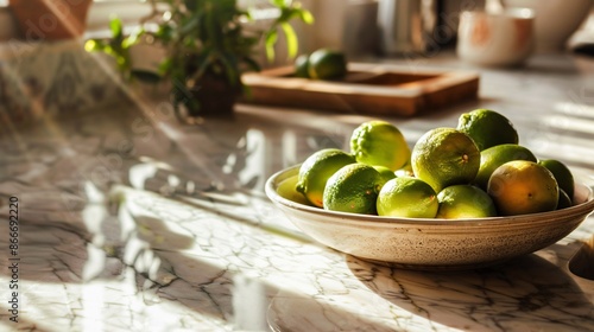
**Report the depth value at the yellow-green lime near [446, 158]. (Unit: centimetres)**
About 99.7 centimetres

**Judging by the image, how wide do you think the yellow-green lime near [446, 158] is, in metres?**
About 0.052 metres

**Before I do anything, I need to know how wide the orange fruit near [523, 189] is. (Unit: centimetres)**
About 5.3 centimetres

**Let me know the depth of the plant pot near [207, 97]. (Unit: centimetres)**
About 164.8 centimetres

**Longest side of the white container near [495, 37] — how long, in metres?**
About 0.125 metres

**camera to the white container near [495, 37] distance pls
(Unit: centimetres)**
About 212.2 centimetres

